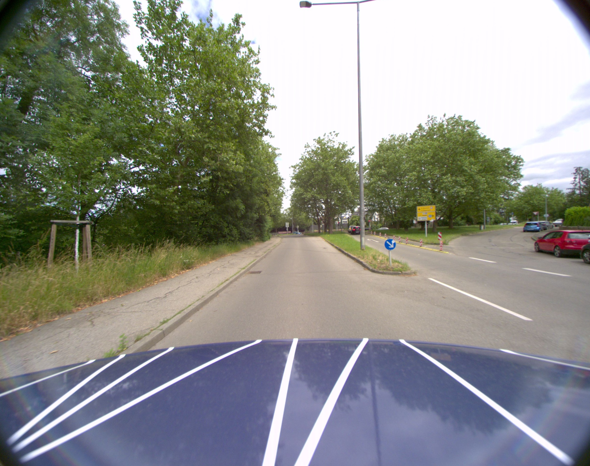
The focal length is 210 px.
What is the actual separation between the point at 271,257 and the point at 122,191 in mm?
8956

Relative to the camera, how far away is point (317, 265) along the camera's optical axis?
9.47 meters

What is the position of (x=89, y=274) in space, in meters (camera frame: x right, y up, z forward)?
(-4.47, -0.84, 4.48)

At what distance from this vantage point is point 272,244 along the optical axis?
21.2 meters

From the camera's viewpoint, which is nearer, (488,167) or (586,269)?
(586,269)

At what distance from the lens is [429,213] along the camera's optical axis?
85.9 ft

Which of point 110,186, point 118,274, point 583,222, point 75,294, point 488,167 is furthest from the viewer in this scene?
point 488,167

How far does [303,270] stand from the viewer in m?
8.29

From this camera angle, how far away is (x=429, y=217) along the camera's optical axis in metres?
26.2

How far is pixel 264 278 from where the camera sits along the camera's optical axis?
7.33 metres

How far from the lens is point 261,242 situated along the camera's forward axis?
21689 mm

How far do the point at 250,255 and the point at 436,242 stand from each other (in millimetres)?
18059

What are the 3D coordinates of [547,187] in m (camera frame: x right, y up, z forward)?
(79.84, 15.08, 65.80)

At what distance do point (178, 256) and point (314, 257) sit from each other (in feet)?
22.6

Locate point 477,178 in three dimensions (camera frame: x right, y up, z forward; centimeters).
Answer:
(2417, 759, 2765)

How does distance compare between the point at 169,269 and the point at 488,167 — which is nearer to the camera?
the point at 169,269

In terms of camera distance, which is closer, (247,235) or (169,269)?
(169,269)

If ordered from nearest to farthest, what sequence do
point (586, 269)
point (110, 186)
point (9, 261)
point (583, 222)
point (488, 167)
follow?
point (110, 186), point (9, 261), point (586, 269), point (583, 222), point (488, 167)

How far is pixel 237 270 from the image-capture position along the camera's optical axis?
8.23m

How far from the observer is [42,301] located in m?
3.60

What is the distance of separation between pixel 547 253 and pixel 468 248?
444 centimetres

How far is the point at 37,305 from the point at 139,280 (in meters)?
1.95

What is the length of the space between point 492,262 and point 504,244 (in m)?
11.8
